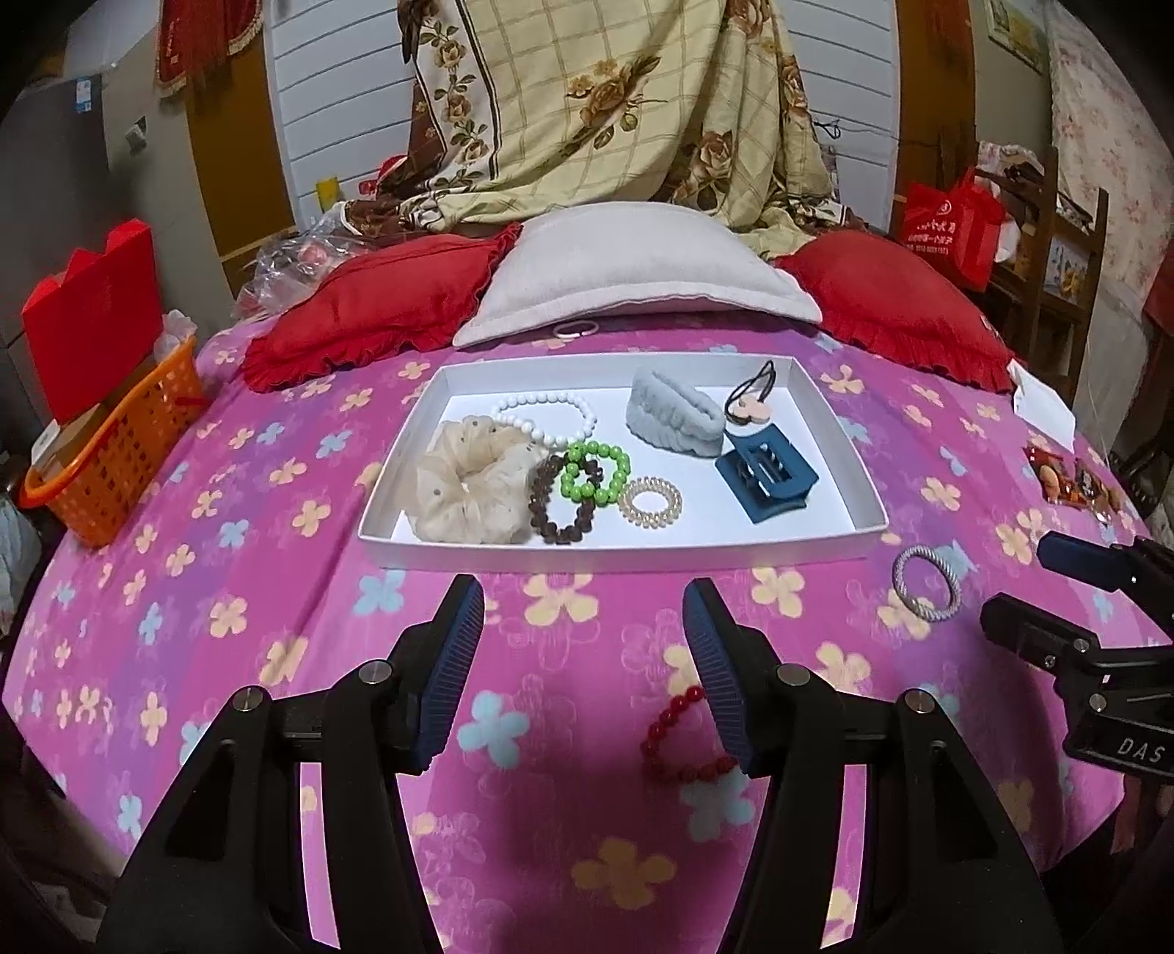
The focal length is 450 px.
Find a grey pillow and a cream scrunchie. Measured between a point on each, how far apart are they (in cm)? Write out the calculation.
Grey pillow: pixel (631, 272), depth ≈ 45.9 cm
Cream scrunchie: pixel (469, 489), depth ≈ 28.8 cm
Difference across the image ≈ 26.7 cm
Depth difference = 45.9 - 28.8 = 17.1 cm
Total distance = sqrt(difference across the image^2 + depth difference^2) = sqrt(26.7^2 + 17.1^2) = 31.7 cm
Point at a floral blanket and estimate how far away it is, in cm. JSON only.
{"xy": [616, 111], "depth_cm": 74.1}
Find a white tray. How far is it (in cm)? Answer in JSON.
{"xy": [624, 547], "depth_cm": 24.4}
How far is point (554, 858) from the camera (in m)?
0.152
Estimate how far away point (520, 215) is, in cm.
77.1
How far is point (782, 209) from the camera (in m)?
0.893
